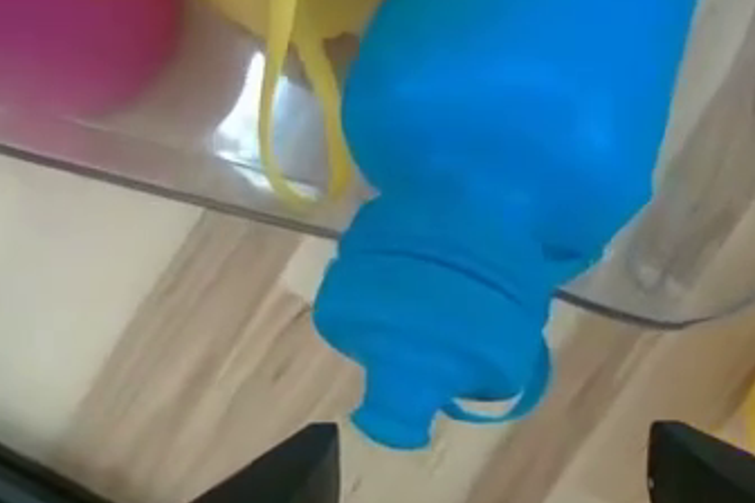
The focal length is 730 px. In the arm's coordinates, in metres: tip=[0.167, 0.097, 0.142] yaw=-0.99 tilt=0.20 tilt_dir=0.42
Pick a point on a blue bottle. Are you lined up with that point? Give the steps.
Blue bottle: pixel (497, 120)
Where the gripper would land: (484, 406)
Offset right in the image ≈ 0.003 m
Offset up in the image ≈ 0.054 m
Image right, in the arm's axes = (cos(yaw), sin(yaw)) = (cos(-0.99), sin(-0.99)) = (0.549, -0.836)
Image up, in the arm's axes = (-sin(yaw), cos(yaw)) = (0.836, 0.549)
Move = offset right × image right + offset up × image up = 0.003 × (0.549, -0.836) + 0.054 × (0.836, 0.549) = (0.047, 0.027) m
Target = tip + move = (0.167, 0.097) + (0.047, 0.027) = (0.214, 0.124) m
Distance to move = √(0.047² + 0.027²) = 0.054 m
Lined up (within 0.02 m)? 0.054 ≥ 0.02, so no
